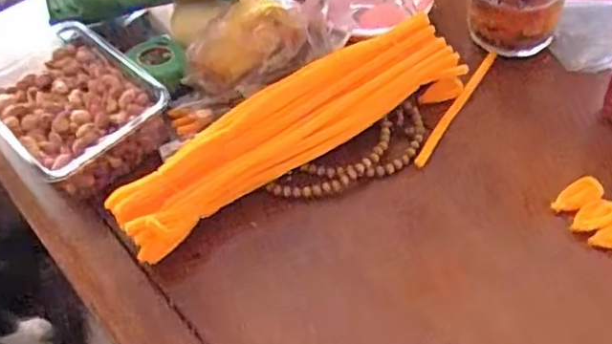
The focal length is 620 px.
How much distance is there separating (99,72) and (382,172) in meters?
0.26

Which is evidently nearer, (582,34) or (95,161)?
(95,161)

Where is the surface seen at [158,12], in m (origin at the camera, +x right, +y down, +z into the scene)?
(-0.141, -0.152, 0.601)

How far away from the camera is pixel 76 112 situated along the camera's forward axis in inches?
20.33

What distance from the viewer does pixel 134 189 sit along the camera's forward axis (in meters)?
0.44

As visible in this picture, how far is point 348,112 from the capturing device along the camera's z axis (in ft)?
1.57

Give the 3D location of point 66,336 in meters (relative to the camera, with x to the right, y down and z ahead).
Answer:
(-0.344, 0.238, 0.904)

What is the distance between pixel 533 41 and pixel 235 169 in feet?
0.97

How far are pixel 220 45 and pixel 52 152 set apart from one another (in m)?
0.16

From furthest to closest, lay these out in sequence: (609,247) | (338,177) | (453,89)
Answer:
(453,89) → (338,177) → (609,247)

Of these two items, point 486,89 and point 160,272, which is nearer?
point 160,272

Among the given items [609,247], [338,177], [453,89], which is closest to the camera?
[609,247]

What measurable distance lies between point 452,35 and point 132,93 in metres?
0.32

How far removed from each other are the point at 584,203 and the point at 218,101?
0.991 feet

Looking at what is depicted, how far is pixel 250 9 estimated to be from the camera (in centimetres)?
51.8

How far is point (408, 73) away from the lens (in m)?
0.51

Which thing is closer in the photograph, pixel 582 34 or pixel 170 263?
pixel 170 263

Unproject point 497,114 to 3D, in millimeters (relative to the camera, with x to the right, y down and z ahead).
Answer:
(161, -48, 507)

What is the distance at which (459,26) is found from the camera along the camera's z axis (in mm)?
612

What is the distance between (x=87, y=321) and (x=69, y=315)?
3.4cm

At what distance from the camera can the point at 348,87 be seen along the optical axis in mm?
492

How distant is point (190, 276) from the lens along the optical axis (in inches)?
17.50

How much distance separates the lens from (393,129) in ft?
1.64
